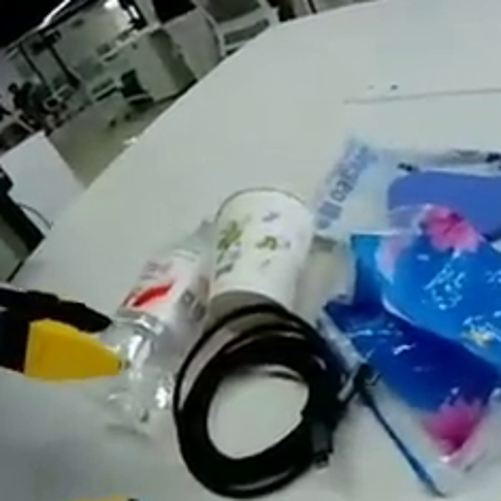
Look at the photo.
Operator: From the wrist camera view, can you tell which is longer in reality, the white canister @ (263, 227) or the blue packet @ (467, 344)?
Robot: The blue packet
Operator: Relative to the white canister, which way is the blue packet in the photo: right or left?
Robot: Right
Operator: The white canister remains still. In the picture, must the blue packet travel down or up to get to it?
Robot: Up
